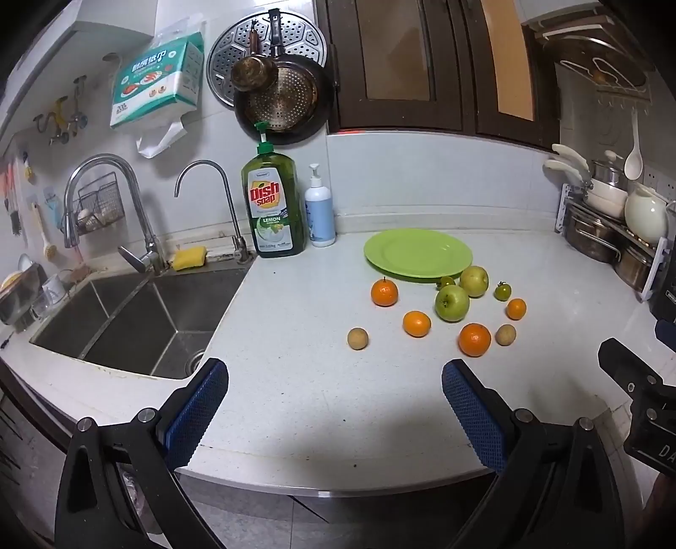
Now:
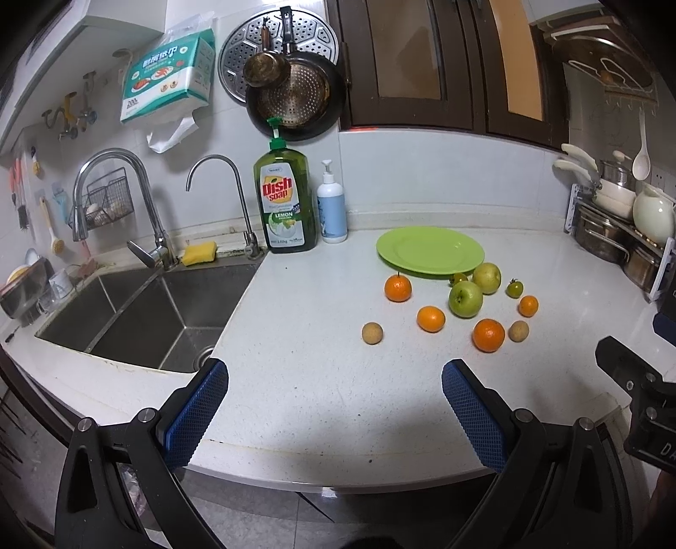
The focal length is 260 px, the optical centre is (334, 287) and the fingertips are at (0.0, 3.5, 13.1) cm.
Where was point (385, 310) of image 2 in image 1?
[371, 315]
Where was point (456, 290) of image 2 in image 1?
[442, 294]
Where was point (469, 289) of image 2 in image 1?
[455, 293]
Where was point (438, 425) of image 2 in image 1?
[423, 429]
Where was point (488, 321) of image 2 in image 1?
[474, 325]
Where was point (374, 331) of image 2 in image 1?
[360, 336]
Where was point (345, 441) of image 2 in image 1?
[330, 446]
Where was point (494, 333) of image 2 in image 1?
[480, 338]
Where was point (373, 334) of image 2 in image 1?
[358, 339]
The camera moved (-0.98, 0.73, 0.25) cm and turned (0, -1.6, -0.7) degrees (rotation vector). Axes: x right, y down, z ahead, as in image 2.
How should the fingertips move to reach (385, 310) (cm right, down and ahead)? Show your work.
Match in image 1: (371, 315)
Lens distortion: small
Without the rotation = (371, 315) rotated by (0, 1.6, 0.7) degrees = (378, 316)
Shift in x = 378 − 385 = -7 px, too small to triangulate
Estimated depth ≈ 36.8 cm
Right of the camera ≈ 7.3 cm
Down from the camera ≈ 3.4 cm
Offset = (right, down, depth) − fingertips = (7.3, 3.4, 36.8) − (0.0, 3.5, 13.1) = (7.3, -0.1, 23.7) cm
Between the fingers? no
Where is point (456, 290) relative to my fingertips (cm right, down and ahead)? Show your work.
Match in image 1: (442, 294)
Lens distortion: small
Without the rotation = (442, 294) rotated by (0, 1.6, 0.7) degrees = (451, 295)
Shift in x = 451 − 456 = -5 px, too small to triangulate
Estimated depth ≈ 32.8 cm
Right of the camera ≈ 16.6 cm
Down from the camera ≈ 0.4 cm
Offset = (right, down, depth) − fingertips = (16.6, 0.4, 32.8) − (0.0, 3.5, 13.1) = (16.6, -3.1, 19.7) cm
Between the fingers? no
